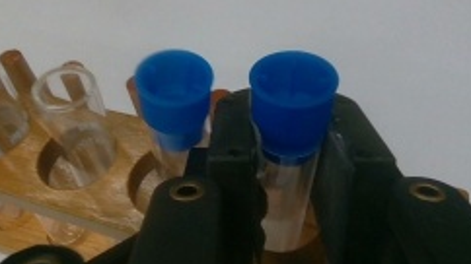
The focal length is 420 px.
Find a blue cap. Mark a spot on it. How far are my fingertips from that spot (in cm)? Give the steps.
Where the fingertips would meet: pixel (273, 129), depth ≈ 11.2 cm
Blue cap: pixel (174, 74), depth ≈ 7.6 cm
Ahead = object depth - fingertip depth = 7.6 - 11.2 = -3.6 cm
Right of the fingertips ≈ -2.1 cm
Down from the fingertips ≈ -1.2 cm
Total distance = √(ahead² + right² + down²) = √((-3.6)² + (-2.1)² + (-1.2)²) = 4.3 cm
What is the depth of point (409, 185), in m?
0.071
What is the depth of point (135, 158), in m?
0.107
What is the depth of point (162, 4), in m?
0.303
